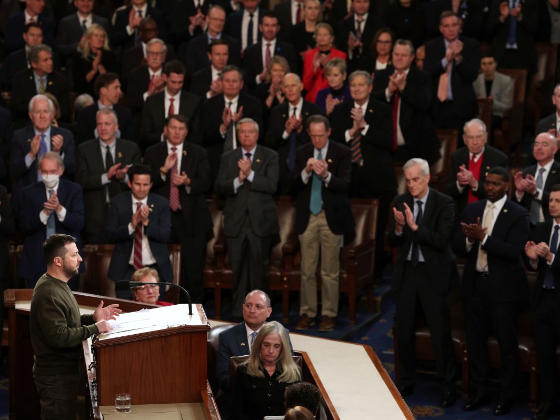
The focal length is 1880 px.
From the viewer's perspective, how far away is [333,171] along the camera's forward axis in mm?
14572

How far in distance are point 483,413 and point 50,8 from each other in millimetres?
9630

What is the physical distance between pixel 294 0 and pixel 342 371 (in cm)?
993

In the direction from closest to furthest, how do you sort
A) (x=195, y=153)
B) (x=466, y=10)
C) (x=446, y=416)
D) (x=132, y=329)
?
1. (x=132, y=329)
2. (x=446, y=416)
3. (x=195, y=153)
4. (x=466, y=10)

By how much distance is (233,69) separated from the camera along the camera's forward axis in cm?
1580

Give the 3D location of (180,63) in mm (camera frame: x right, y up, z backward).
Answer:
(-842, 1240, -15950)

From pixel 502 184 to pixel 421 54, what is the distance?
20.3ft

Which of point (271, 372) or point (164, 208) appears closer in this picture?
point (271, 372)

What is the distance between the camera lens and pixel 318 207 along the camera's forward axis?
14.5 metres

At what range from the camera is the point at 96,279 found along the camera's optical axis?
13995 millimetres

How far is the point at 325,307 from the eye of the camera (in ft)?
47.7

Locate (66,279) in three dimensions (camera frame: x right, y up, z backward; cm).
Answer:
(-99, -32, -869)

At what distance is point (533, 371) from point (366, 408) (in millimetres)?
3416

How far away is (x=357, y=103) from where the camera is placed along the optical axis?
15526 millimetres

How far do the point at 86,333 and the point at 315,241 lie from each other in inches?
257

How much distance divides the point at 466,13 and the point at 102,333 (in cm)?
1207

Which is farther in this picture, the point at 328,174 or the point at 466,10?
the point at 466,10

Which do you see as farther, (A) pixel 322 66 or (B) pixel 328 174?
(A) pixel 322 66

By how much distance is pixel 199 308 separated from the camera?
8.77 meters

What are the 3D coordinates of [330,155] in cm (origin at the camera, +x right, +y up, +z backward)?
(39, 43, -1458)

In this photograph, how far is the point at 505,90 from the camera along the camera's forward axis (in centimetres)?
1843

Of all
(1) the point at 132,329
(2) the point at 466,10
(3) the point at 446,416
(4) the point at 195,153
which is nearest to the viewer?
(1) the point at 132,329

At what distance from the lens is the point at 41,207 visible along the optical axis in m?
13.5
